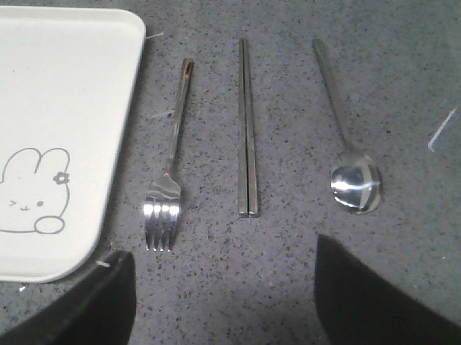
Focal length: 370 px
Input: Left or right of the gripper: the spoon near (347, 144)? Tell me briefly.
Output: Easy: right.
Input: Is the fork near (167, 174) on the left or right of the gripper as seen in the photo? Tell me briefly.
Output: Pretty sure it's left.
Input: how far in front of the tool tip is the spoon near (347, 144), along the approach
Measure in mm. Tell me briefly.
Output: I'd say 186 mm.
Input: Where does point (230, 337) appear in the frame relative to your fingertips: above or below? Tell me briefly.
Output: Point (230, 337) appears below the fingertips in the frame.
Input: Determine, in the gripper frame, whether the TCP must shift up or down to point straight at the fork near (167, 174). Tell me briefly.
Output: You'd move down.
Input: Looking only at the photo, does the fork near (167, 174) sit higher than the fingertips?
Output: Yes.
